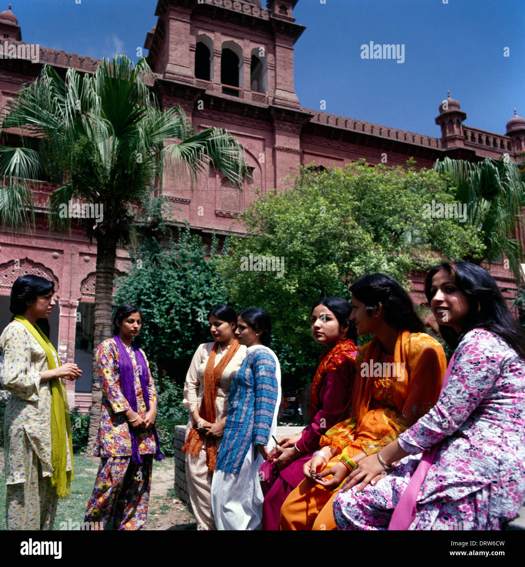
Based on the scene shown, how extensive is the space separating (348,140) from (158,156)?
40.3 ft

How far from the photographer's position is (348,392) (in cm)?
284

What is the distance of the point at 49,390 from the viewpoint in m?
3.43

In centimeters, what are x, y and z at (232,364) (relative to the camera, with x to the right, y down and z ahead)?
(-25, 69, 409)

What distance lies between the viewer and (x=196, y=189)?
15875mm

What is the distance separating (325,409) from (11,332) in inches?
88.2

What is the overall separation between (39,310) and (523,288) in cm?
1641

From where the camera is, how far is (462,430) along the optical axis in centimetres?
191

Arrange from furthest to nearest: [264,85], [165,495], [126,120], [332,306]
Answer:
[264,85] → [126,120] → [165,495] → [332,306]

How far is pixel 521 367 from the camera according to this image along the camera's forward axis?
188 centimetres

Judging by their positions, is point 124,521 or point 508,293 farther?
point 508,293

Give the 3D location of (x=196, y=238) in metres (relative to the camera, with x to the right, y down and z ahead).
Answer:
(-1.96, -1.33, 14.32)

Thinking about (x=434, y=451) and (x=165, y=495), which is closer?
(x=434, y=451)

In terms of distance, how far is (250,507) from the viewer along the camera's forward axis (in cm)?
329

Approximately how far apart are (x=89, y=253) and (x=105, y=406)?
12.0 metres

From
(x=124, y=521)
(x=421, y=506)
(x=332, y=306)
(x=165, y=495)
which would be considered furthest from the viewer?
(x=165, y=495)

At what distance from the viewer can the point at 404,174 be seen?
43.4 feet

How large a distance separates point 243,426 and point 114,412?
1148mm

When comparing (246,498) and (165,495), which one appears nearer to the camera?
(246,498)

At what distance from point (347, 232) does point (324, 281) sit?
1290 millimetres

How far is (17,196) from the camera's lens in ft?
27.9

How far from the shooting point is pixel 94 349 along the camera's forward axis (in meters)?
8.91

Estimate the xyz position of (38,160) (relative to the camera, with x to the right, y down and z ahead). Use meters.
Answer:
(-4.12, -2.27, 8.84)
